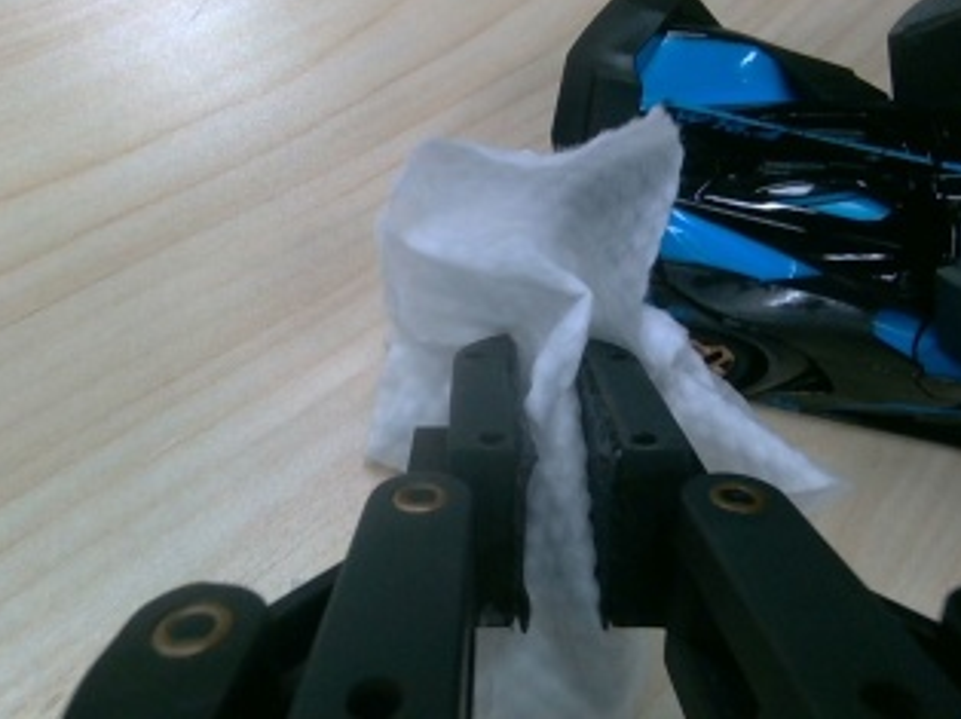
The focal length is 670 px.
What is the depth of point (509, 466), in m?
0.07
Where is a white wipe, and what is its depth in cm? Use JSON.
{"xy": [518, 234], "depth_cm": 8.0}
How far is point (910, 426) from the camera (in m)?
0.12
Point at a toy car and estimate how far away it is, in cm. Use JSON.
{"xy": [889, 270], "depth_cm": 10.3}
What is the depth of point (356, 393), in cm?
11.5
